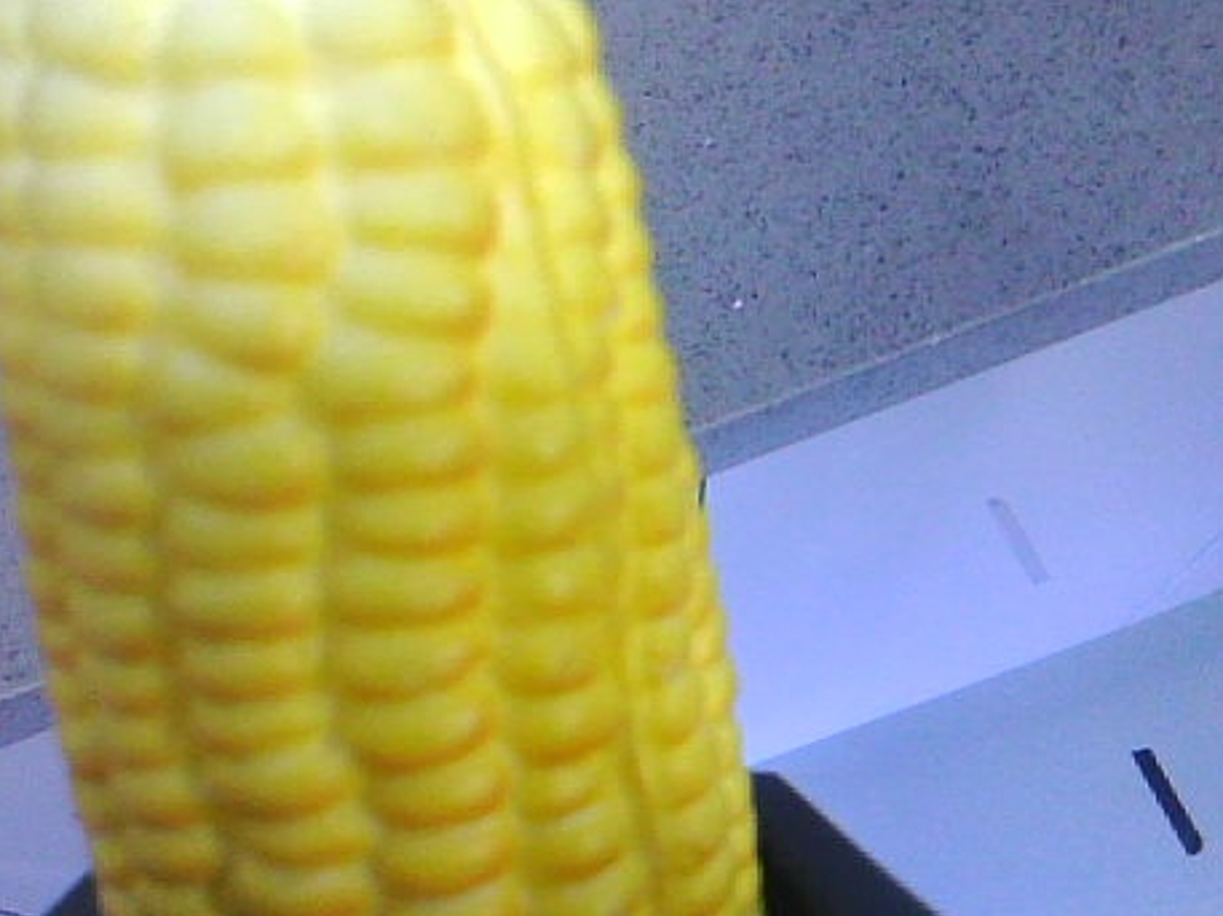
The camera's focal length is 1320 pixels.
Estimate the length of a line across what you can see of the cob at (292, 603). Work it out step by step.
Physical size: about 4.4 cm
Opposite edges: (41, 644), (704, 536)
Size in pixels = sqrt((704 - 41)^2 + (644 - 536)^2) = 672 px
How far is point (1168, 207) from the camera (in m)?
0.451
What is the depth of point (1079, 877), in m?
1.134
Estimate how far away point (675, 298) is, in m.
0.463
